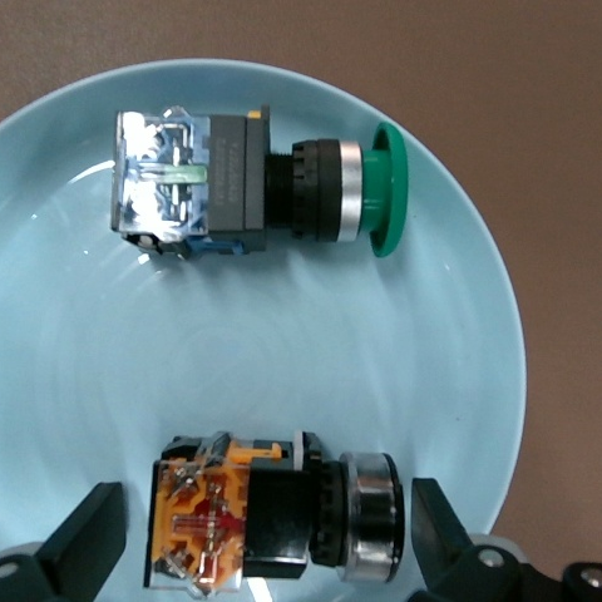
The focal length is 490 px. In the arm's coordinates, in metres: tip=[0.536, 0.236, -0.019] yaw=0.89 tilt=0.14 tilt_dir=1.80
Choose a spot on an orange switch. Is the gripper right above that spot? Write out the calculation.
Orange switch: pixel (255, 521)
Where the gripper would land: (270, 490)
Offset right in the image ≈ -0.005 m
Offset up in the image ≈ 0.005 m (measured parallel to the ground, though from here the point appears below the landing spot)
Image right, in the arm's axes = (cos(yaw), sin(yaw)) = (cos(0.89), sin(0.89)) = (0.629, 0.777)
Image up, in the arm's axes = (-sin(yaw), cos(yaw)) = (-0.777, 0.629)
Move = offset right × image right + offset up × image up = -0.005 × (0.629, 0.777) + 0.005 × (-0.777, 0.629) = (-0.007, -0.001) m
New position = tip + move = (0.536, 0.236) + (-0.007, -0.001) = (0.529, 0.235) m
Length of the move = √((-0.007)² + (-0.001)²) = 0.007 m
Lined up (within 0.02 m)? 0.007 < 0.02, so yes
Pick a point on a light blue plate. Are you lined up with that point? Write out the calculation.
Light blue plate: pixel (9, 376)
Where the gripper would land: (270, 490)
Offset right in the image ≈ -0.079 m
Offset up in the image ≈ 0.042 m
Image right, in the arm's axes = (cos(yaw), sin(yaw)) = (cos(0.89), sin(0.89)) = (0.629, 0.777)
Image up, in the arm's axes = (-sin(yaw), cos(yaw)) = (-0.777, 0.629)
Move = offset right × image right + offset up × image up = -0.079 × (0.629, 0.777) + 0.042 × (-0.777, 0.629) = (-0.082, -0.035) m
New position = tip + move = (0.536, 0.236) + (-0.082, -0.035) = (0.454, 0.201) m
Length of the move = √((-0.082)² + (-0.035)²) = 0.089 m
Lined up (within 0.02 m)? 0.089 ≥ 0.02, so no
